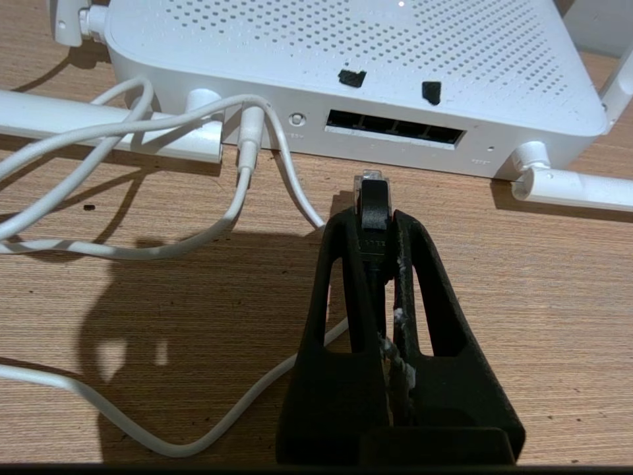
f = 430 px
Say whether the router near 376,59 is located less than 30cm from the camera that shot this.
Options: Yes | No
Yes
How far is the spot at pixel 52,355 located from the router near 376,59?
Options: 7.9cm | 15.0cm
15.0cm
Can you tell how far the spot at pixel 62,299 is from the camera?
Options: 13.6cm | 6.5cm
13.6cm
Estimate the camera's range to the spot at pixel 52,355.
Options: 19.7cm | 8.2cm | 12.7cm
12.7cm
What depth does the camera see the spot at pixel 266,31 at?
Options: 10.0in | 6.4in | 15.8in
6.4in
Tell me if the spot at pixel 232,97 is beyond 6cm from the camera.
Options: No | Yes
Yes
